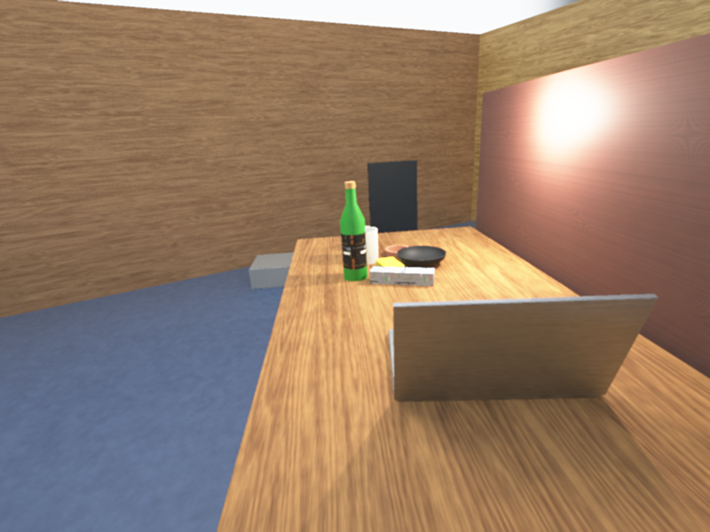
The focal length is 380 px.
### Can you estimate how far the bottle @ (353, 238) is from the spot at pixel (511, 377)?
approx 64.1 centimeters

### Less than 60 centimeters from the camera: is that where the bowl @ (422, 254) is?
no

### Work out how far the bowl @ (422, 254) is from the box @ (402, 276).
About 25.5 centimeters, straight-line.

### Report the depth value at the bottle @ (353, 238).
Maybe 112.4 centimeters.

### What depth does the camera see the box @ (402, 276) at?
The box @ (402, 276) sits about 111.3 centimeters away.

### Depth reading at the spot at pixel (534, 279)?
The spot at pixel (534, 279) sits about 110.4 centimeters away.

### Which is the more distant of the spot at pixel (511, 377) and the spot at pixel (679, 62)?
The spot at pixel (679, 62), by depth.

